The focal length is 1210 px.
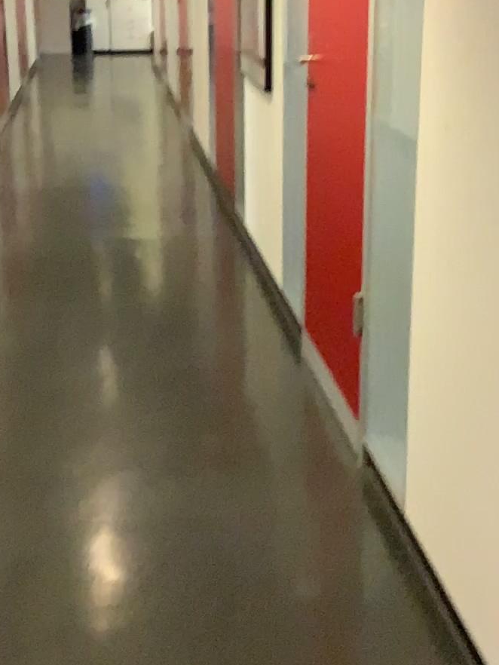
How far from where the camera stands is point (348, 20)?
3.69 m

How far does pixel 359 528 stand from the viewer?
299 centimetres

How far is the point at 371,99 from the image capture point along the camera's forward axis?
10.4 ft

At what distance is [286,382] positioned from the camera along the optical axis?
4.00m

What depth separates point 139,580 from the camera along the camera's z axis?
2779 millimetres

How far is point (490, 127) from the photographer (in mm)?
2231

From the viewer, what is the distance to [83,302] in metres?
4.85

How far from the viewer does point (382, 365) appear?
3.22m

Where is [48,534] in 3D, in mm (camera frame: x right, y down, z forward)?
(-495, 499, 2991)

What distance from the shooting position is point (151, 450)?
349 cm
